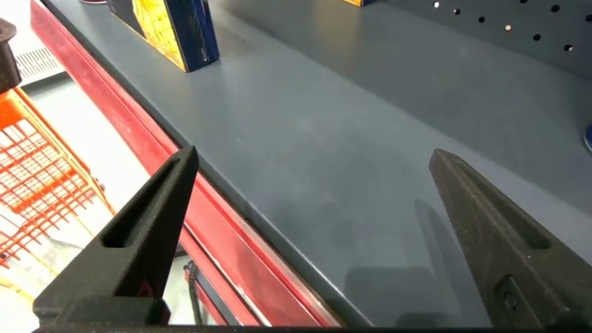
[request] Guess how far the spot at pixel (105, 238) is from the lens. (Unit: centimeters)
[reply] 7.8 cm.
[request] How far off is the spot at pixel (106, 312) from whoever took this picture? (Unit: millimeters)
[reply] 60 mm.
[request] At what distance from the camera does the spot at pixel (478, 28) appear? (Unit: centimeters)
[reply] 32.4 cm.
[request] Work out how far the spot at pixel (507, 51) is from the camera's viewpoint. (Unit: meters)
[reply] 0.313 m.
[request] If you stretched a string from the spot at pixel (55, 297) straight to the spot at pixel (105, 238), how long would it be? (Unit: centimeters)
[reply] 1.7 cm.
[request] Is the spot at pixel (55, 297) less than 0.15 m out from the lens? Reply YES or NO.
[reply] YES.
